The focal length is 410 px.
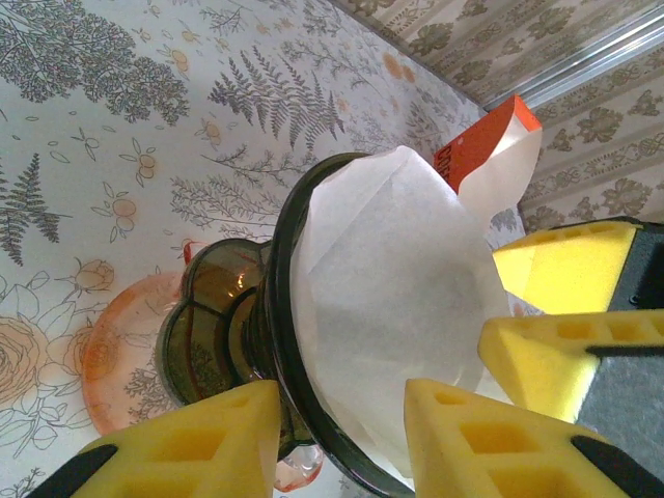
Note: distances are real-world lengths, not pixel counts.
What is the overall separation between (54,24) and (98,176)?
0.321 ft

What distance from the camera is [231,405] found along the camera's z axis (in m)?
0.08

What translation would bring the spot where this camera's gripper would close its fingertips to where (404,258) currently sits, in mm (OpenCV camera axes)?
(20, -31, 37)

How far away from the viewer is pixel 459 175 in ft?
1.57

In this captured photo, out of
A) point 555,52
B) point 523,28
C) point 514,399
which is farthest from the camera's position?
point 555,52

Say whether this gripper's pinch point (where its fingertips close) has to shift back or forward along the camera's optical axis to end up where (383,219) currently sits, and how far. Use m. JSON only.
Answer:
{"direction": "forward", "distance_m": 0.029}

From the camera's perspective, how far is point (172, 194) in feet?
0.86

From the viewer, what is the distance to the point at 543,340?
117 millimetres

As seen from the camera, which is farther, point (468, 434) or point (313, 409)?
point (313, 409)

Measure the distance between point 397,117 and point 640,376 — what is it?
464mm

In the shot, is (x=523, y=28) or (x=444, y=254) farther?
(x=523, y=28)

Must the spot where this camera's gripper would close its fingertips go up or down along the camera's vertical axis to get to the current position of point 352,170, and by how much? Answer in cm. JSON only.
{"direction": "up", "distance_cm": 5.6}

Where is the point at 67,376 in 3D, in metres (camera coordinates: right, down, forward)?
(-0.130, 0.062, 0.195)

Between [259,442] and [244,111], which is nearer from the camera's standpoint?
[259,442]

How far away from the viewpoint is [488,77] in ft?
2.47

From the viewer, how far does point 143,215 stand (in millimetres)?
245

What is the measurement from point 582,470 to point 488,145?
1.485 feet

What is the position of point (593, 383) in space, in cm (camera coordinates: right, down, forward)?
(6.8, 3.5, 10.5)

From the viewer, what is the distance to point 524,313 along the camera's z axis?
627 millimetres

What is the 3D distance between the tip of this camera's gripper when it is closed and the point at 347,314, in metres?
0.02

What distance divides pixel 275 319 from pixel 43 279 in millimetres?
169

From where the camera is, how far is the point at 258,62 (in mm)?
360

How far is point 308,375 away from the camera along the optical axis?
0.09 meters

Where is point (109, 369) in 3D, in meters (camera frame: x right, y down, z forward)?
(-0.117, 0.062, 0.208)

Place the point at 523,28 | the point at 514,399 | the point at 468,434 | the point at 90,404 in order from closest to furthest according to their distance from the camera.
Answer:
the point at 468,434 < the point at 514,399 < the point at 90,404 < the point at 523,28

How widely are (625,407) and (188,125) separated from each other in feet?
0.94

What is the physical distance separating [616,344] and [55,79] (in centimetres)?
29.4
